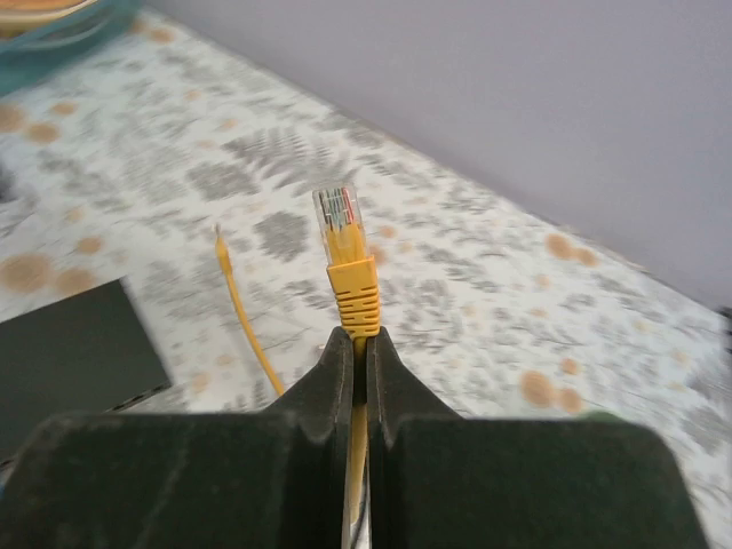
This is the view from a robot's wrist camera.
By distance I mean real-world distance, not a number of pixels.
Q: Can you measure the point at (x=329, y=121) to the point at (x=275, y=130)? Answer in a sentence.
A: Taking depth into account, the point at (x=329, y=121) and the point at (x=275, y=130) are 7 cm apart.
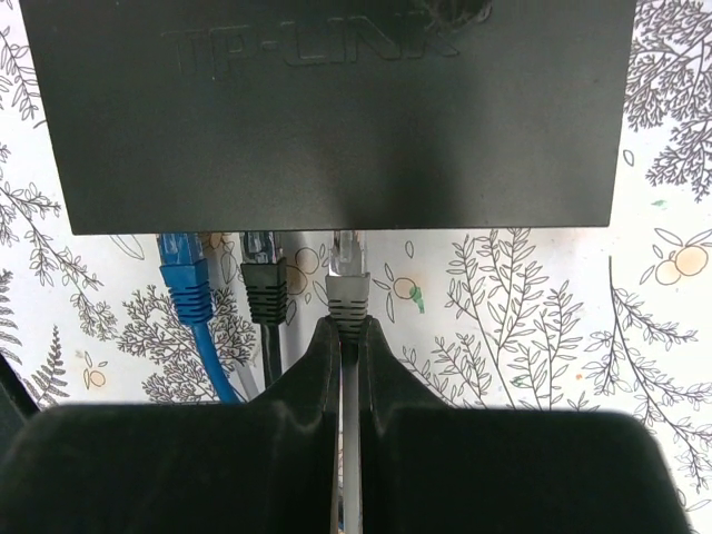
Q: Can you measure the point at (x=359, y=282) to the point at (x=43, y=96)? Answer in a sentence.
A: Taking depth into account, the point at (x=359, y=282) and the point at (x=43, y=96) are 10 cm apart.
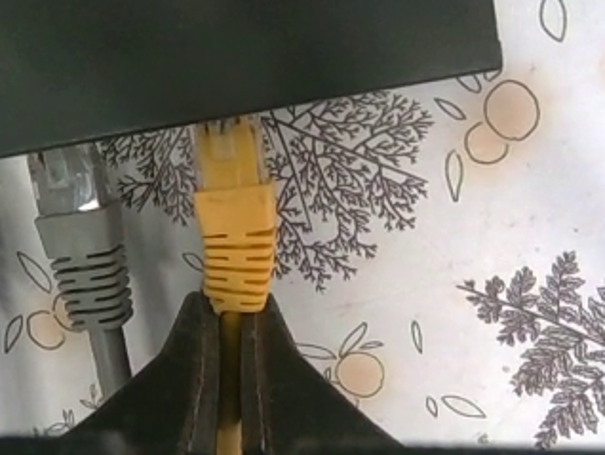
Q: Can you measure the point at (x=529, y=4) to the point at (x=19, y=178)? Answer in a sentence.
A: Taking depth into account, the point at (x=529, y=4) and the point at (x=19, y=178) are 10 cm apart.
